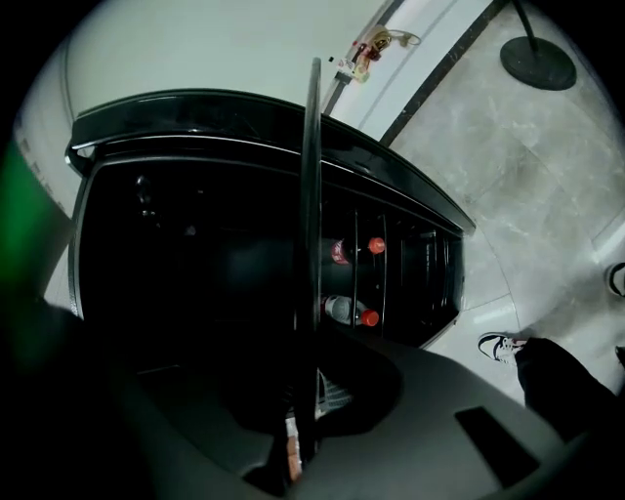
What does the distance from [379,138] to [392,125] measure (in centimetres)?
12.0

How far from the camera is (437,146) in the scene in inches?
22.29

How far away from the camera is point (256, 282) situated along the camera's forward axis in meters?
0.423

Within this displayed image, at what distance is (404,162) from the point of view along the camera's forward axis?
6.99 inches

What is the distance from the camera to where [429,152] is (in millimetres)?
619

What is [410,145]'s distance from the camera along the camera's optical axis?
2.317 feet

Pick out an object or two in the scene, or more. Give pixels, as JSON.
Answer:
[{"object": "shelf", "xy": [355, 269]}]

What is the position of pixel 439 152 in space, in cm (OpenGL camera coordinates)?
(67.0, 53.1, -56.5)

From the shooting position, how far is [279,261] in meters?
0.451

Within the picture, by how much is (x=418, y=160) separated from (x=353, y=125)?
0.478 metres

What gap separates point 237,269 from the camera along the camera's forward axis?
40.4cm

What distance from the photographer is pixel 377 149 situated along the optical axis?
0.512 ft

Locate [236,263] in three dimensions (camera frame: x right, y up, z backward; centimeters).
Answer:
(-23.0, -3.4, -40.4)
